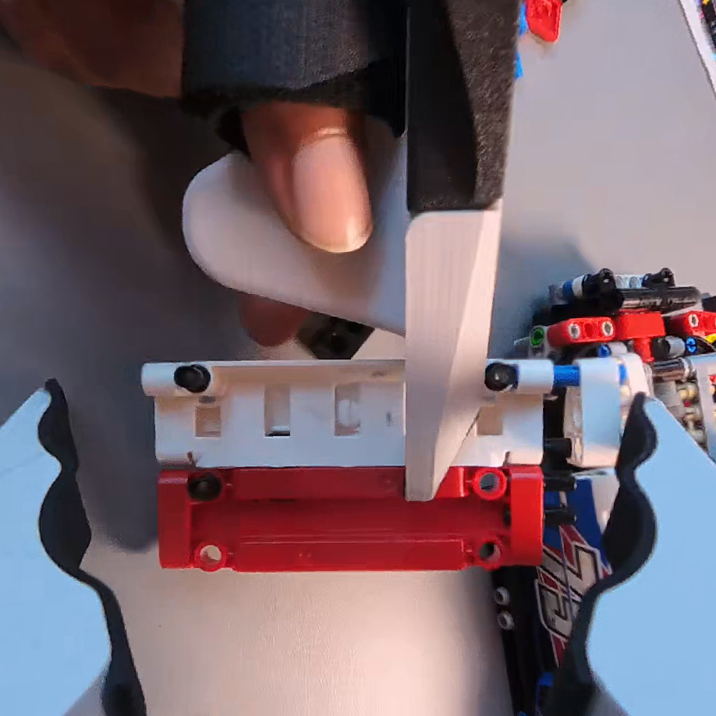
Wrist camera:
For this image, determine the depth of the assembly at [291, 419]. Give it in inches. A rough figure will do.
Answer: roughly 5 inches
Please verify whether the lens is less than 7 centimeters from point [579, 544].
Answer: nope
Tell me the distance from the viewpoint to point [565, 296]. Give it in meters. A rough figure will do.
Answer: roughly 0.22 meters
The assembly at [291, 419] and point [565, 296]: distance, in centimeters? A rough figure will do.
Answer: roughly 12 centimeters
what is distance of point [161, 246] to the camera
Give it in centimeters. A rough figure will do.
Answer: roughly 17 centimeters
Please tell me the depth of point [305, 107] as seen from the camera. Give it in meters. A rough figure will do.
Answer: roughly 0.11 meters
